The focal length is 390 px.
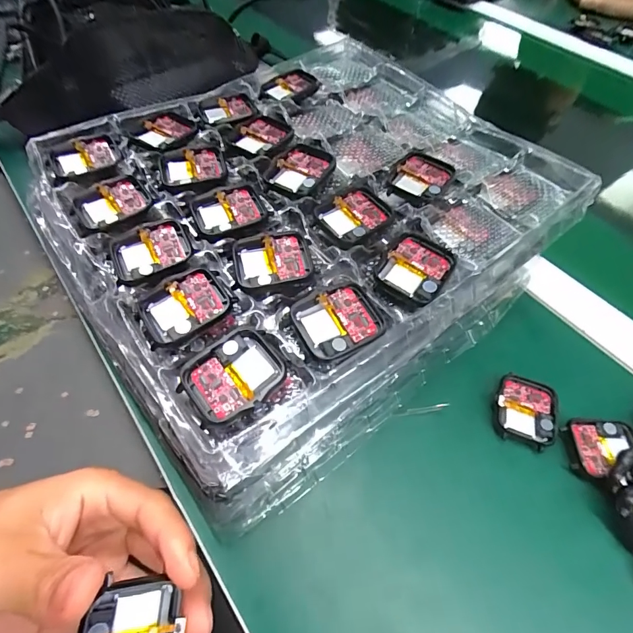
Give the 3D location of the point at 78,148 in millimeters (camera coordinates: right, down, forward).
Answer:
(-161, -114, 261)

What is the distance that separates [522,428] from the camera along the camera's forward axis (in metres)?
0.249

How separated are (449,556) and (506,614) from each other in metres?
0.037

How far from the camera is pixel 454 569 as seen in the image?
22.1 centimetres

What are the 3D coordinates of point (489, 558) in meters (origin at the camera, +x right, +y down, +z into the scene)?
(0.101, 0.141, 0.224)

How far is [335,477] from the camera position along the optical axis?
23.8 cm

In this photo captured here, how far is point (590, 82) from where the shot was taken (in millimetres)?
847

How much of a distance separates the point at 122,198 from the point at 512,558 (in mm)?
322

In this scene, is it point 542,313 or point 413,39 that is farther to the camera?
point 413,39

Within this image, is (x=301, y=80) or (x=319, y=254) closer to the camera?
(x=319, y=254)

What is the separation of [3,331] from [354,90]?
3.869 feet

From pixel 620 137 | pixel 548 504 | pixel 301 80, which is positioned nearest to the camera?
pixel 548 504

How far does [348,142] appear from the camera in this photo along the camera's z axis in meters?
0.290

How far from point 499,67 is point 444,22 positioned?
18.4 centimetres

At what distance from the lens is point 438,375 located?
261 millimetres

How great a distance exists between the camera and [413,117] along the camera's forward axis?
31.5 cm

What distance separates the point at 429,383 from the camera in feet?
0.848

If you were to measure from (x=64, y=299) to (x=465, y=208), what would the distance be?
122.0 centimetres

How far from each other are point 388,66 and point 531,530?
36.4 centimetres

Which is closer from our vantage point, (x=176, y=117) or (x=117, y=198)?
(x=117, y=198)

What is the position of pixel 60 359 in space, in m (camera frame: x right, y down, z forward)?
(-0.673, 0.114, 1.012)

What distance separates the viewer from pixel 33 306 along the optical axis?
1.110 m

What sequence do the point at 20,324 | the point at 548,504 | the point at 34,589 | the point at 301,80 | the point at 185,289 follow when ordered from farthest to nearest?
the point at 20,324 → the point at 301,80 → the point at 548,504 → the point at 185,289 → the point at 34,589
